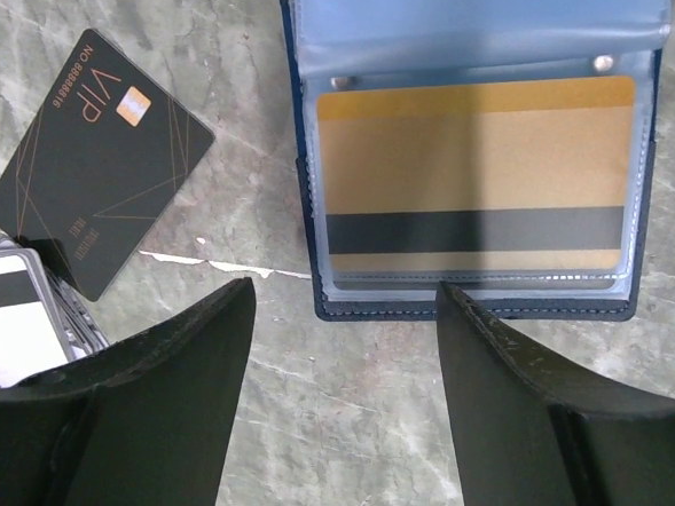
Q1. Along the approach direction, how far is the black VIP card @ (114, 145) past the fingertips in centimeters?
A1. 4.8

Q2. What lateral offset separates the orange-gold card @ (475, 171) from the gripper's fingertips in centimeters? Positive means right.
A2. 3.7

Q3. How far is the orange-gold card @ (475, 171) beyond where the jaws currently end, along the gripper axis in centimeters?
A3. 2.2

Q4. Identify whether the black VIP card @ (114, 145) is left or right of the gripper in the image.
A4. left

